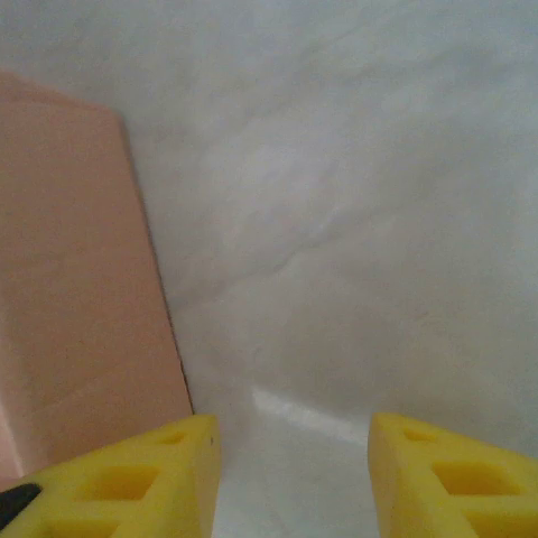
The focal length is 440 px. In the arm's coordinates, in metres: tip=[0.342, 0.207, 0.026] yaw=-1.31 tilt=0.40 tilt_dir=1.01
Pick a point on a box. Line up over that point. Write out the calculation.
Box: pixel (58, 364)
Where the gripper would land: (308, 406)
Offset right in the picture ≈ -0.040 m
Offset up in the picture ≈ 0.019 m
Picture right, in the arm's axes = (cos(yaw), sin(yaw)) = (cos(-1.31), sin(-1.31)) = (0.258, -0.966)
Picture up, in the arm's axes = (-sin(yaw), cos(yaw)) = (0.966, 0.258)
Move = offset right * picture right + offset up * picture up = -0.040 * (0.258, -0.966) + 0.019 * (0.966, 0.258) = (0.008, 0.044) m
Target = tip + move = (0.342, 0.207) + (0.008, 0.044) = (0.350, 0.251) m
Distance to move = sqrt(0.008^2 + 0.044^2) = 0.045 m
Lined up already (within 0.02 m)? 0.045 >= 0.02, so no
